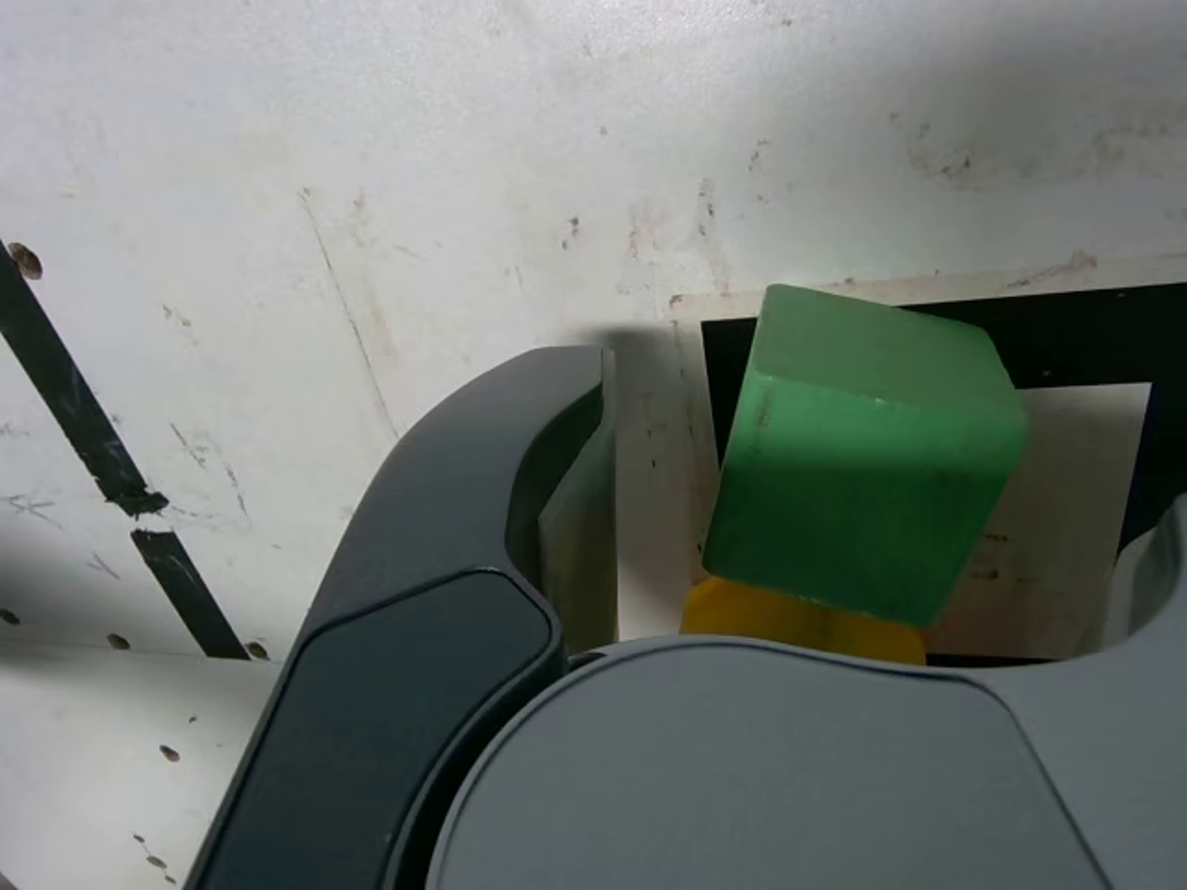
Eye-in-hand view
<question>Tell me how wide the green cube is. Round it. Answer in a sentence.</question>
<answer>The true width of the green cube is 0.04 m.</answer>
